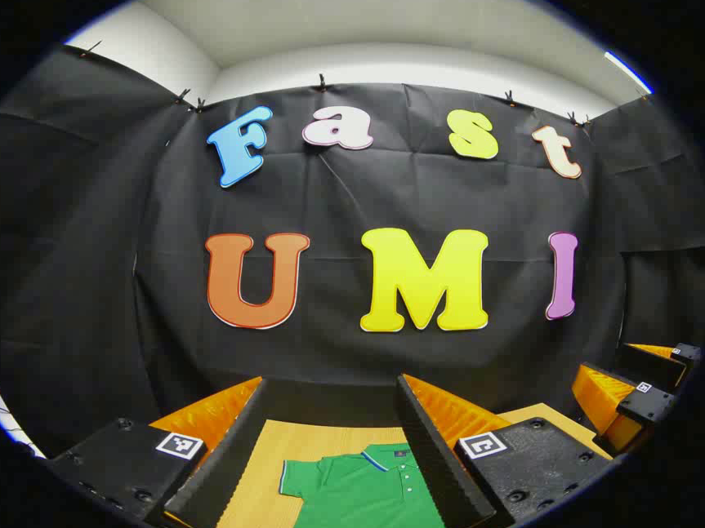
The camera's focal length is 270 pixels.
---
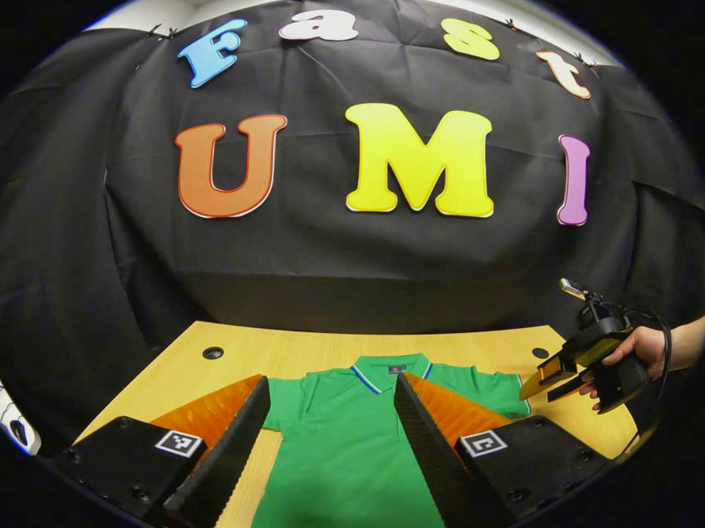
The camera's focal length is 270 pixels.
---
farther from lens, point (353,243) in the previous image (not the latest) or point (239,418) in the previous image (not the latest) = Point (353,243) in the previous image (not the latest)
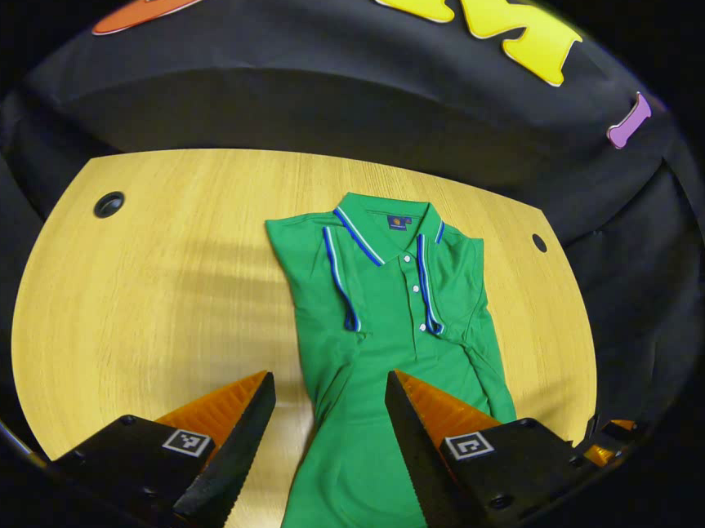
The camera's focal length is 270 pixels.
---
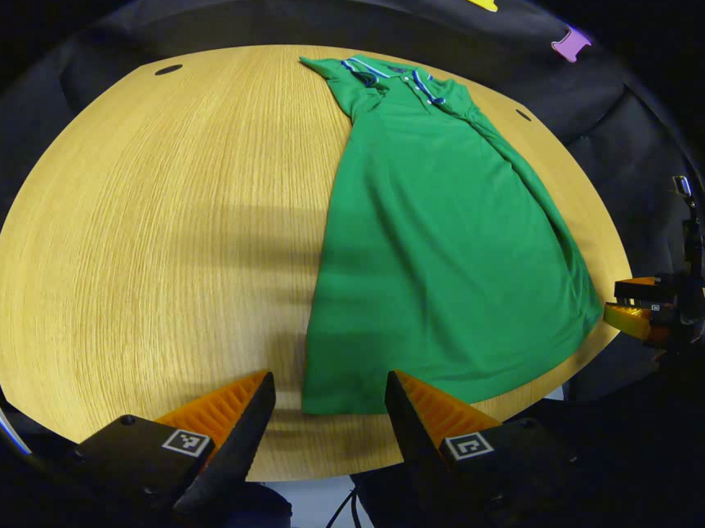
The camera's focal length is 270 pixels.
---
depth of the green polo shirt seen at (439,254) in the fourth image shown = 19.0 cm
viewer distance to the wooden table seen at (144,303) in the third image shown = 21.7 cm
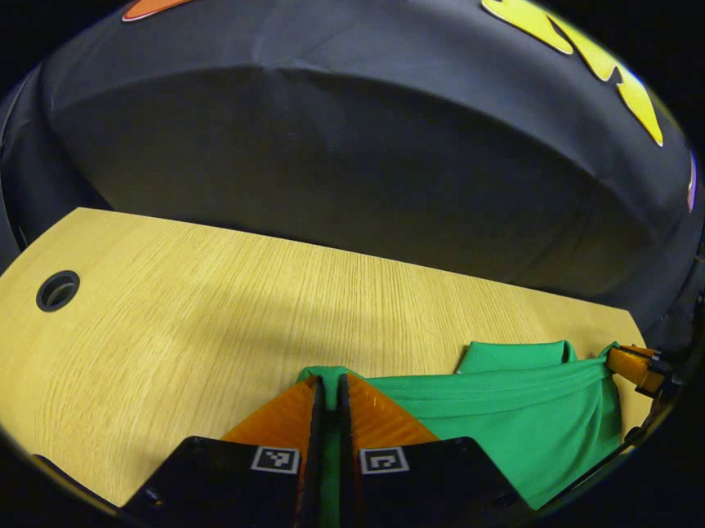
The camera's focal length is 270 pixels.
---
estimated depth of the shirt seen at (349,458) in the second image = 28.9 cm
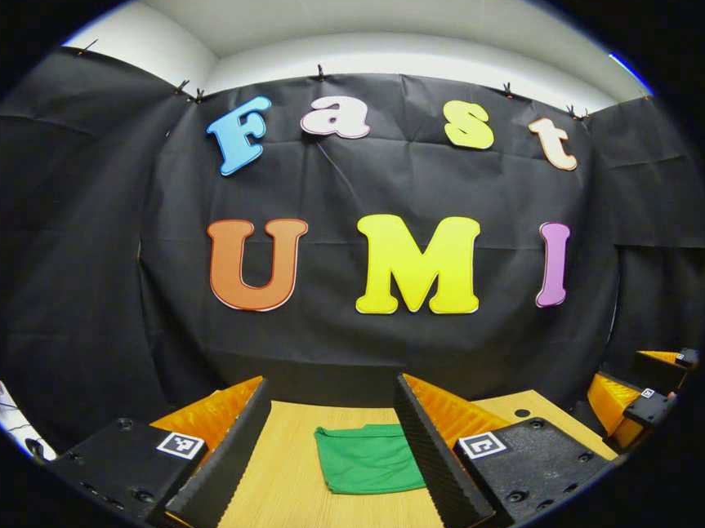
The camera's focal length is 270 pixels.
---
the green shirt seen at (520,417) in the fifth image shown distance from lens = 14.4 cm
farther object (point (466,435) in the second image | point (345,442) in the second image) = Point (345,442) in the second image
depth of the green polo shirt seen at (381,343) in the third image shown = 26.7 cm
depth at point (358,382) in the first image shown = 64.3 cm
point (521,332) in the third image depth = 33.9 cm
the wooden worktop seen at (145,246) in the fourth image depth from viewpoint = 13.9 cm
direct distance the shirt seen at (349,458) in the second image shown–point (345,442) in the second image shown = 3.6 cm
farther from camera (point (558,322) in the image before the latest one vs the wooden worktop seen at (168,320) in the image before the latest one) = Point (558,322) in the image before the latest one
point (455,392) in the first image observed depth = 61.5 cm
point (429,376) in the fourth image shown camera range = 15.2 cm
